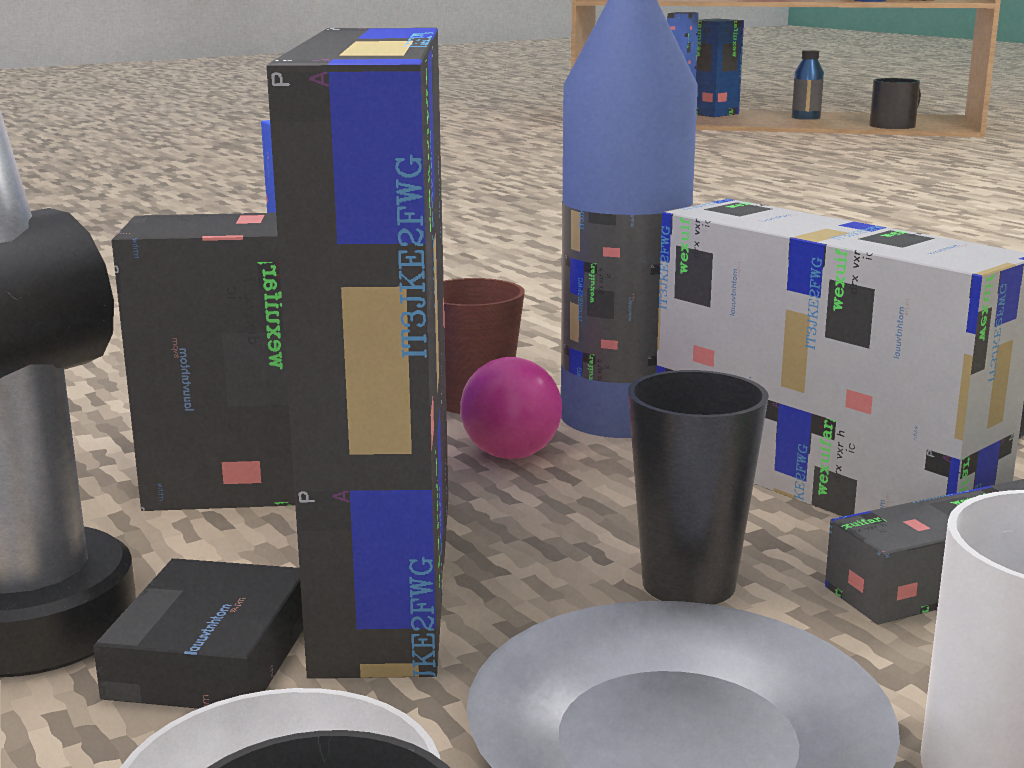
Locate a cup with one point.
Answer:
[694,479]

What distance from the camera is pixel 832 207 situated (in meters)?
1.615

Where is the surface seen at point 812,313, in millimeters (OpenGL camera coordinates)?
(174, 41, -742)

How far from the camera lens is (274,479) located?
77.1cm

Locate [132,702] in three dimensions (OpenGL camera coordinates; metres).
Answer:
(-0.171, -0.144, -0.580)

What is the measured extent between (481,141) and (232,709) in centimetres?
170.7

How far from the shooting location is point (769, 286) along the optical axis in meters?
0.761

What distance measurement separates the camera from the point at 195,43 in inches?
141.72

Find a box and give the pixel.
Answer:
[201, 634]

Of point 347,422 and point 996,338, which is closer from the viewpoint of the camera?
point 347,422

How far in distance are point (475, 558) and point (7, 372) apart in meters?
0.268

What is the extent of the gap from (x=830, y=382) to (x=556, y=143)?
56.39 inches

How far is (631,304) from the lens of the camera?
84.9 cm

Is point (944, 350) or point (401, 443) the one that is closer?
point (401, 443)

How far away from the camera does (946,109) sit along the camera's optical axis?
98.38 inches

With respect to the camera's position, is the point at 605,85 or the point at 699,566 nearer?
the point at 699,566

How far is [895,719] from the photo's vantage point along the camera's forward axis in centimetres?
53.1

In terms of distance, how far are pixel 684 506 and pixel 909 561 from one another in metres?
0.115

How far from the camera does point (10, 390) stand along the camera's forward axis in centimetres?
57.5
